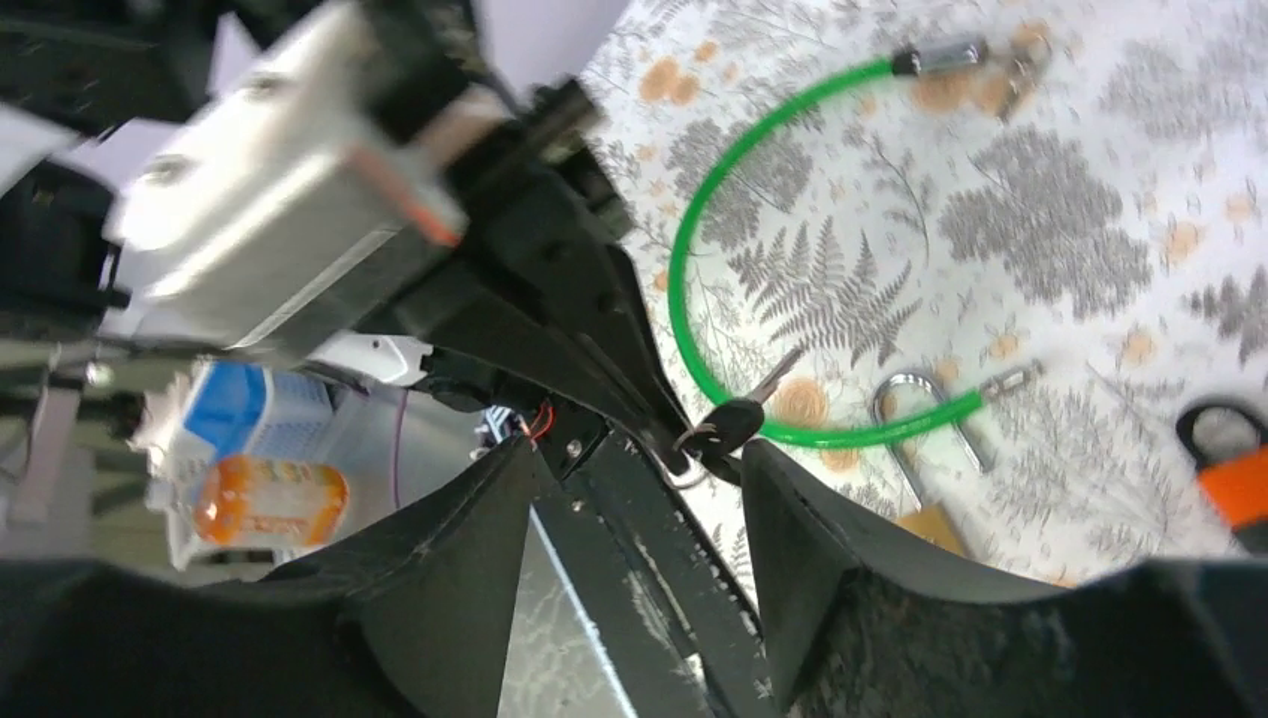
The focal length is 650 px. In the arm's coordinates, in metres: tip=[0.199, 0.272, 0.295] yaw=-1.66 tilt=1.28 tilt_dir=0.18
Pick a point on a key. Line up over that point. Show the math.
Key: pixel (728, 427)
Going straight down, the gripper lands at: (983, 516)
Error right in the image ~ -0.017 m
Error up in the image ~ 0.017 m
Image right, in the arm's axes = (cos(yaw), sin(yaw)) = (cos(-1.66), sin(-1.66)) = (-0.089, -0.996)
Image up, in the arm's axes = (-sin(yaw), cos(yaw)) = (0.996, -0.089)
Move = error right * image right + error up * image up = -0.017 * (-0.089, -0.996) + 0.017 * (0.996, -0.089) = (0.018, 0.015) m
Target = tip + move = (0.199, 0.272) + (0.018, 0.015) = (0.217, 0.287) m
Length of the move = sqrt(0.018**2 + 0.015**2) = 0.023 m
Already lined up (within 0.02 m)? 0.023 >= 0.02, so no
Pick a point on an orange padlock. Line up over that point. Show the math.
Orange padlock: pixel (1234, 479)
Going straight down, the gripper lands at: (983, 516)
Error right in the image ~ 0.109 m
Error up in the image ~ 0.010 m
Image right, in the arm's axes = (cos(yaw), sin(yaw)) = (cos(-1.66), sin(-1.66)) = (-0.089, -0.996)
Image up, in the arm's axes = (-sin(yaw), cos(yaw)) = (0.996, -0.089)
Move = error right * image right + error up * image up = 0.109 * (-0.089, -0.996) + 0.010 * (0.996, -0.089) = (0.000, -0.109) m
Target = tip + move = (0.199, 0.272) + (0.000, -0.109) = (0.199, 0.163) m
Length of the move = sqrt(0.000**2 + (-0.109)**2) = 0.109 m
Already lined up (within 0.02 m)? 0.109 >= 0.02, so no
